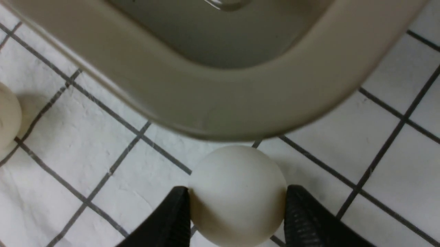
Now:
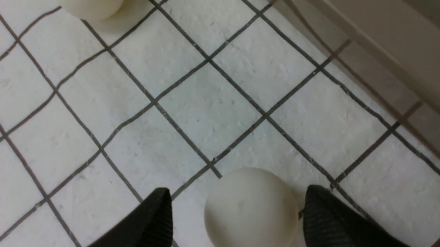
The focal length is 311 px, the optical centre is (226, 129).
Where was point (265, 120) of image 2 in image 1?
[9, 37]
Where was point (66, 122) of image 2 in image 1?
out of view
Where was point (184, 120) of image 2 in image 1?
out of view
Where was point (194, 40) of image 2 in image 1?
out of view
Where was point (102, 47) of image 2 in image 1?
out of view
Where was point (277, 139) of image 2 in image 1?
[20, 52]
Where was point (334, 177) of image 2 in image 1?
[71, 76]
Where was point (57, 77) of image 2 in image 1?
out of view
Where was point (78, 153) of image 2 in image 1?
out of view
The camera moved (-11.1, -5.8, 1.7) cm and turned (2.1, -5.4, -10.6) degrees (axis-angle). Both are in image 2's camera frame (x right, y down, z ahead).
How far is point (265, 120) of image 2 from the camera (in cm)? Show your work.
Match in image 1: (9, 37)
Lens distortion: small
Corrected for the turn = (9, 37) rotated by (-2.1, 5.4, 10.6) degrees = (70, 21)
Shift in x = 70 - 265 = -195 px
Pixels from centre = 70 - 226 = -156 px
Depth = (focal length * move right - pixels from centre * move ahead) / shift = (311 * (-11.1) - (-156) * 1.7) / (-195) = (-3452.1 - (-265.2)) / (-195) = -3186.9 / (-195) = 16.3 cm
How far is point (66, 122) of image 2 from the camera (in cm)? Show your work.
Match in image 1: out of view, so can't triangulate
Estimated depth ~ 17.8 cm
